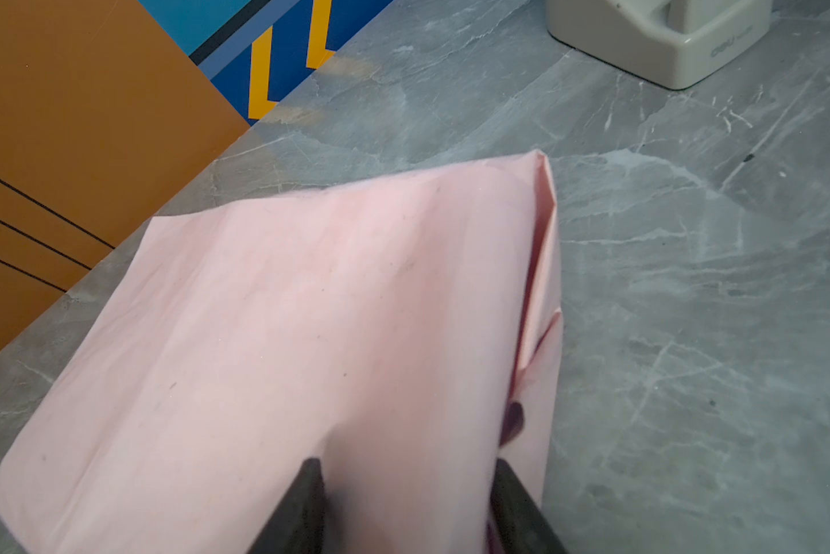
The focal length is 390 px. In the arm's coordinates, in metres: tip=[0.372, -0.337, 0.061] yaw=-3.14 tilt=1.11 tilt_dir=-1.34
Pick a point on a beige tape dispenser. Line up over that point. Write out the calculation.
Beige tape dispenser: pixel (663, 37)
Going straight down, the gripper lands at: (404, 485)
Offset right in the image: about 0.118 m
Offset up in the image: about 0.176 m
Image right, in the arm's axes = (cos(yaw), sin(yaw)) = (cos(-3.14), sin(-3.14)) = (-1.000, -0.002)
Image up, in the arm's axes = (-sin(yaw), cos(yaw)) = (0.002, -1.000)
Move = offset right * image right + offset up * image up = 0.118 * (-1.000, -0.002) + 0.176 * (0.002, -1.000) = (-0.118, -0.176) m
Target = tip + move = (0.372, -0.337) + (-0.118, -0.176) = (0.254, -0.513) m
Distance to move = sqrt((-0.118)^2 + (-0.176)^2) = 0.212 m
Already lined up (within 0.02 m)? 0.212 >= 0.02, so no
